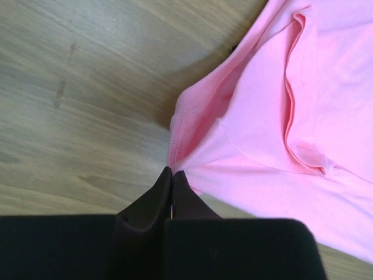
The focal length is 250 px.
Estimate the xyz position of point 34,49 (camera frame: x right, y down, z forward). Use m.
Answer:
(-0.113, -0.067, 0.179)

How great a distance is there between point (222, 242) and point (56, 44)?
201mm

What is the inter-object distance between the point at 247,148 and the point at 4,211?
0.22m

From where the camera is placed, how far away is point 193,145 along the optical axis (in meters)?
0.21

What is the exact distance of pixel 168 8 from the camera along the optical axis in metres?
0.20

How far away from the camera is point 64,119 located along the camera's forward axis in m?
0.20

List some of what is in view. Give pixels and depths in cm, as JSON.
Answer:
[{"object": "cloth", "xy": [295, 114], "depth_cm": 23.9}]

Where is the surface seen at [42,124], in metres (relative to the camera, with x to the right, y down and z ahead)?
(-0.117, -0.012, 0.196)

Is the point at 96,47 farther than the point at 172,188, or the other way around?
the point at 96,47

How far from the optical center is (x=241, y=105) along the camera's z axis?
0.708ft

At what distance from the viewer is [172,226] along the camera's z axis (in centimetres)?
3.3

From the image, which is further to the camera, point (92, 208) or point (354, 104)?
point (354, 104)

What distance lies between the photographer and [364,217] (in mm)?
315

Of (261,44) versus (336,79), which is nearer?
(261,44)

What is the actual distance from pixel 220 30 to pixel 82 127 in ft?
0.48

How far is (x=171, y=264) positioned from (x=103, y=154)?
0.20 metres

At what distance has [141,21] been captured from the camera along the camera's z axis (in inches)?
7.65

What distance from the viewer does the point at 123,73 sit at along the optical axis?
0.20 metres
